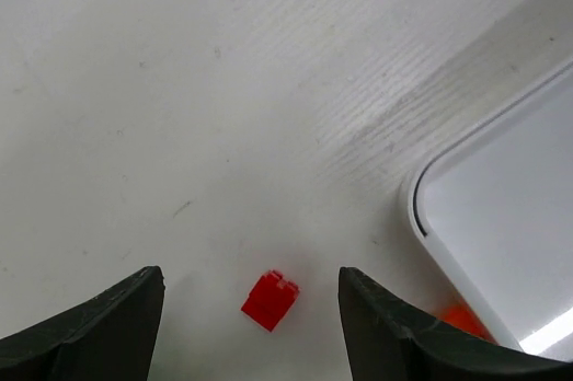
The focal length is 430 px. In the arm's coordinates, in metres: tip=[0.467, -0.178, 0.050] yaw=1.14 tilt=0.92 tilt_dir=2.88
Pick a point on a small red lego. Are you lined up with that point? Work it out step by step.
Small red lego: at (274, 293)
Going straight down, the gripper lands at: (264, 269)
Gap right in the picture ≈ 0.006 m
Gap up in the picture ≈ -0.010 m
Picture right, in the arm's axes = (cos(yaw), sin(yaw)) = (cos(1.14), sin(1.14)) = (0.418, 0.909)
Picture up, in the arm's axes = (-sin(yaw), cos(yaw)) = (-0.909, 0.418)
Move = gap right * picture right + gap up * picture up = 0.006 * (0.418, 0.909) + (-0.010) * (-0.909, 0.418) = (0.012, 0.001) m
Goal = tip + move = (0.467, -0.178) + (0.012, 0.001) = (0.479, -0.177) m
Length of the move = sqrt(0.012^2 + 0.001^2) = 0.012 m
Lined up (within 0.02 m)? 0.012 < 0.02, so yes
